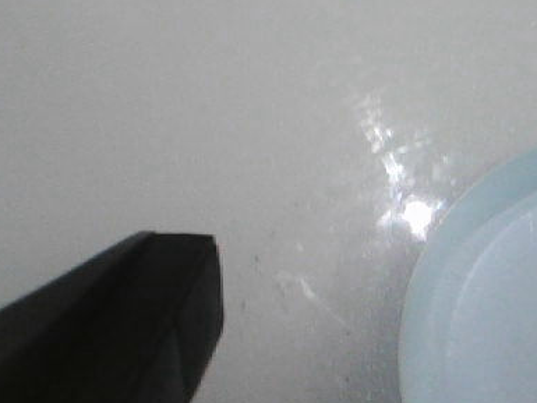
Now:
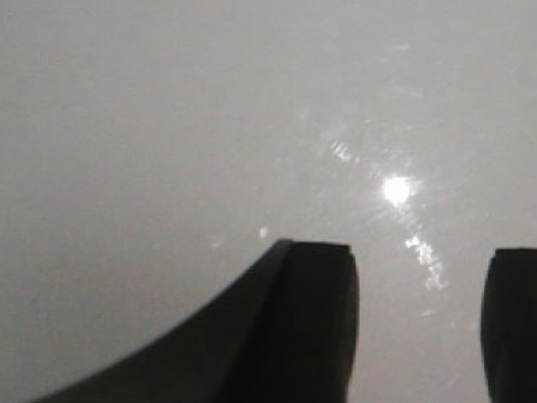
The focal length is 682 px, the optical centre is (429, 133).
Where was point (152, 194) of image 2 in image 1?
[131, 45]
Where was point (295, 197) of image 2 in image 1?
[282, 44]
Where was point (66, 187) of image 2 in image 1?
[42, 41]
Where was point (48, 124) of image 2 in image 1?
out of view
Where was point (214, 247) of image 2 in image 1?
[193, 90]
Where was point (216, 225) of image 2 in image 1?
[197, 70]
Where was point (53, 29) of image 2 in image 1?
out of view
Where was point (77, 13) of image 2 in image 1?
out of view
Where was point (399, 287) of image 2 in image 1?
[393, 122]
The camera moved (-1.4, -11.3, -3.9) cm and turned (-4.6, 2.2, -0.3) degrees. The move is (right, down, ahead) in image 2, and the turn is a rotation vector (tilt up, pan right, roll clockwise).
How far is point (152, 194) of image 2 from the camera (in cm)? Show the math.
Same point in image 1: (131, 45)
Lens distortion: small
Without the rotation = (131, 45) rotated by (4.6, -2.2, 0.3) degrees = (95, -15)
Parallax in y = -15 − 194 = -209 px
Pixels from centre = -15 − 133 = -148 px
Depth = (focal length × move down − pixels from centre × move ahead) ÷ parallax = (682 × (-11.3) − (-148) × (-3.9)) ÷ (-209) = (-7706.6 − 577.2) ÷ (-209) = -8283.8 ÷ (-209) = 39.6 cm
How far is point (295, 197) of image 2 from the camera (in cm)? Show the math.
Same point in image 1: (282, 44)
Lens distortion: small
Without the rotation = (282, 44) rotated by (4.6, -2.2, 0.3) degrees = (253, -14)
Parallax in y = -14 − 197 = -211 px
Pixels from centre = -14 − 133 = -147 px
Depth = (focal length × move down − pixels from centre × move ahead) ÷ parallax = (682 × (-11.3) − (-147) × (-3.9)) ÷ (-211) = (-7706.6 − 573.3) ÷ (-211) = -8279.9 ÷ (-211) = 39.2 cm
